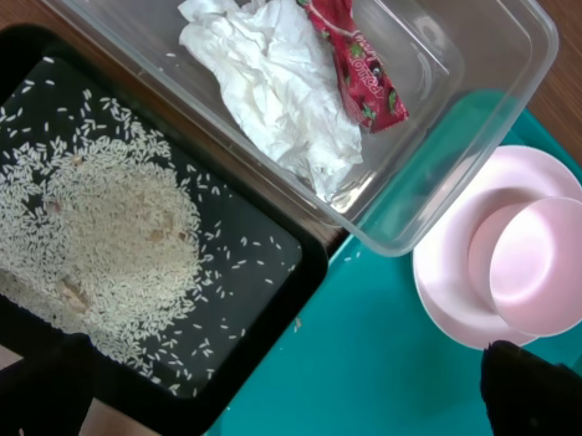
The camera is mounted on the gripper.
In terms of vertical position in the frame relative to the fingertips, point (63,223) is further up.
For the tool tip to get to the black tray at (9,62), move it 20 cm to the left, 4 cm up and 23 cm forward.
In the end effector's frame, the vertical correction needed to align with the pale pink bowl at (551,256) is 14 cm down.
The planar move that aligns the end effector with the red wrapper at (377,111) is 6 cm to the right and 1 cm up.
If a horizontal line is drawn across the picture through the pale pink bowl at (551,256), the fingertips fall below it.
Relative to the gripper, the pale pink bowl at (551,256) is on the right.
